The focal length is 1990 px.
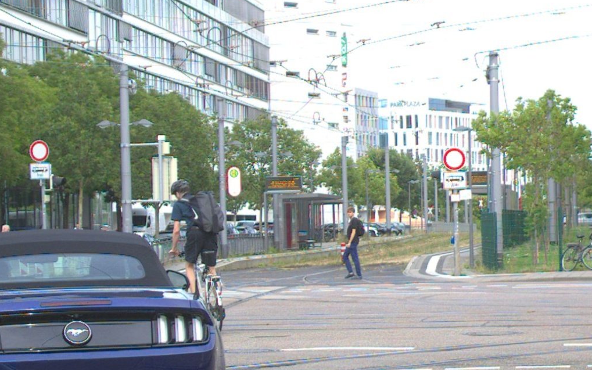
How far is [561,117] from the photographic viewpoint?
55692mm

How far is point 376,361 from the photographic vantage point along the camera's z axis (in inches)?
750

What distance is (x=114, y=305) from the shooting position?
35.8 feet

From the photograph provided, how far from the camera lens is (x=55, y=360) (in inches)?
421

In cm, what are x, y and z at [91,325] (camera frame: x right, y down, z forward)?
(-111, 76, 1081)

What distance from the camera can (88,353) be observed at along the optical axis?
10.8 m

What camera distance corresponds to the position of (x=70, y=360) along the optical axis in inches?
422

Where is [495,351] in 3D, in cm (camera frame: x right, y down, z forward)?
(202, 168, 2003)

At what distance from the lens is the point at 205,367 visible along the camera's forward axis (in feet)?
36.0

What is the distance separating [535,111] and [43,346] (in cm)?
4582

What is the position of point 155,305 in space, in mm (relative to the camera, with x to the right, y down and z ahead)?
(-767, 659, 10946)

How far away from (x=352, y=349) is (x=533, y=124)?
36525mm

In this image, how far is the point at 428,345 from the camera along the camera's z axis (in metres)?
21.3

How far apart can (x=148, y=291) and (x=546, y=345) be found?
10.1 metres

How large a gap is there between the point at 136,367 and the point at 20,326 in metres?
0.67

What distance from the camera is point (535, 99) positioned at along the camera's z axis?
57238 mm

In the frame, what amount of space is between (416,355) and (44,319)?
9.34 meters
